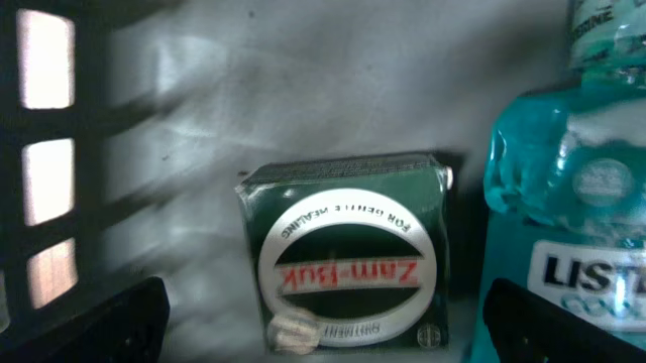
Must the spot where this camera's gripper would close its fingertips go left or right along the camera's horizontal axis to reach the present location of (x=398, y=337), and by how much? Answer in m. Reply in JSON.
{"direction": "right", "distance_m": 0.025}

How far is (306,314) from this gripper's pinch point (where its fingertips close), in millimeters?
14

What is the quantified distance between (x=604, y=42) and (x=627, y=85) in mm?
13

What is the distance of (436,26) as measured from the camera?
0.356 ft

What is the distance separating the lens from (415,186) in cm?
9.3

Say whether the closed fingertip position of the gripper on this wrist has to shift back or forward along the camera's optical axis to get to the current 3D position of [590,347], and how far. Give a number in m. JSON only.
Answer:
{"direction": "back", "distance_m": 0.035}

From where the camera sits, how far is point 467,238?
0.125 metres

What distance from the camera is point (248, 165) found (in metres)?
0.123

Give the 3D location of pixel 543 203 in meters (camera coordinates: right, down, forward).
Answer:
(0.061, 0.006, 0.091)

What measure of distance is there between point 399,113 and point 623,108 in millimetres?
60

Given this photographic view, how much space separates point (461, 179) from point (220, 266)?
0.100 meters

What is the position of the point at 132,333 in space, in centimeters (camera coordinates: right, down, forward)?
(-4.8, 3.8, 8.1)

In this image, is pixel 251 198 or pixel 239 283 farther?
pixel 239 283

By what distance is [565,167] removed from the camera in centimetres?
8.6

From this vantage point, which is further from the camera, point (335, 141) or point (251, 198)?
point (335, 141)

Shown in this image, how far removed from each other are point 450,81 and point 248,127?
0.073 metres

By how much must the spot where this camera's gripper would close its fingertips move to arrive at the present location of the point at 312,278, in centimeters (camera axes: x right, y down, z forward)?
(-0.3, -0.4, 0.7)

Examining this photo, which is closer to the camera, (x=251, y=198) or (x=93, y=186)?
(x=251, y=198)

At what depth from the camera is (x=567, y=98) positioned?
0.090 metres

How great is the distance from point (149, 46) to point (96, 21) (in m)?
0.018

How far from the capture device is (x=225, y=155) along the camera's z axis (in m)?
0.122

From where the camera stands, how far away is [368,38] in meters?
0.110

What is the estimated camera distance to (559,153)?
8.7 centimetres

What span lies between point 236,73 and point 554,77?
4.30 inches

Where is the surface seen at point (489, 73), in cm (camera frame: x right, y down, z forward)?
(5.6, -3.7, 11.1)
